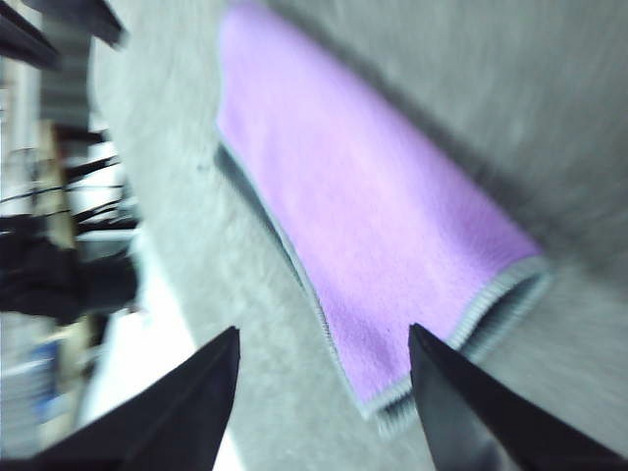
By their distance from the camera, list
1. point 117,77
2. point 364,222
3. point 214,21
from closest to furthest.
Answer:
point 364,222 → point 214,21 → point 117,77

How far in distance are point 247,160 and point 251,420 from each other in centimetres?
18.6

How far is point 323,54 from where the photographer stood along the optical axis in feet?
0.840

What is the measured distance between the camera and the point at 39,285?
0.435 m

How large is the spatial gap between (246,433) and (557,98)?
11.46 inches

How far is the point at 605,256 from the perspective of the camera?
146 mm

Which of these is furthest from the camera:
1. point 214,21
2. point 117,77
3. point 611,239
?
point 117,77

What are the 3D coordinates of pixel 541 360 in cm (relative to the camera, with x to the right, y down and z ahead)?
(8.0, 4.6, 16.3)

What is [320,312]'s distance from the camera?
24.8 cm

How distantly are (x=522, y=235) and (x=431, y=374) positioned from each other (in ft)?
0.293

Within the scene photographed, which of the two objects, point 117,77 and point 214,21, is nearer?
point 214,21

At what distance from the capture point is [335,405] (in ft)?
0.825

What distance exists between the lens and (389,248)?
0.210m

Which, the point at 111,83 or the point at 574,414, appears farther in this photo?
the point at 111,83

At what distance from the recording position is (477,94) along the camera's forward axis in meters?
0.181

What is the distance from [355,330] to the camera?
0.227 metres

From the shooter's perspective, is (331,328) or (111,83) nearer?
(331,328)

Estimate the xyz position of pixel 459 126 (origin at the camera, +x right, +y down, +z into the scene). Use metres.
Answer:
(0.058, -0.046, 0.188)

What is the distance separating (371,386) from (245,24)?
0.240m

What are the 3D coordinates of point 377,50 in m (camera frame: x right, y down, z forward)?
(0.027, -0.092, 0.223)

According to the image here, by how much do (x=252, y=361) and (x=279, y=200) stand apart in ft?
0.399

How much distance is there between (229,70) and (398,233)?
18.9cm

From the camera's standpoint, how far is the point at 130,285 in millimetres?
504
